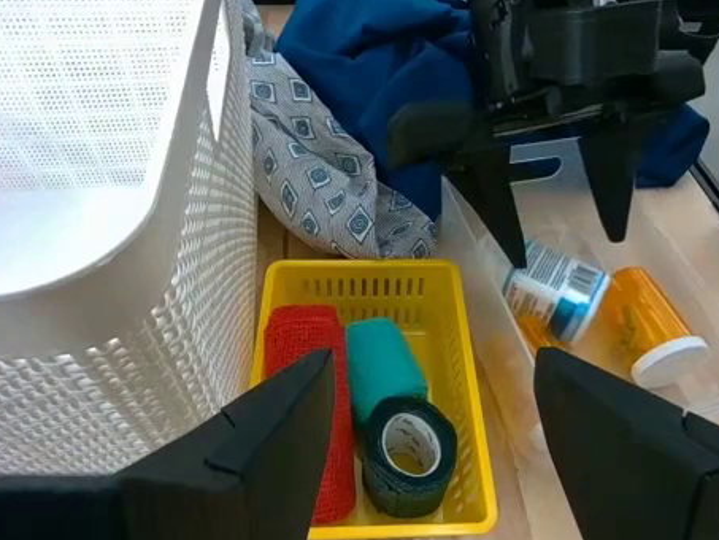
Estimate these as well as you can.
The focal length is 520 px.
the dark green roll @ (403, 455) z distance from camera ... 26cm
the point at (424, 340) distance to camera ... 34cm
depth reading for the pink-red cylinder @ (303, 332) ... 27cm
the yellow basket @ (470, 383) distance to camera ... 26cm
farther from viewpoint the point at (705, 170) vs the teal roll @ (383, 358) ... the point at (705, 170)
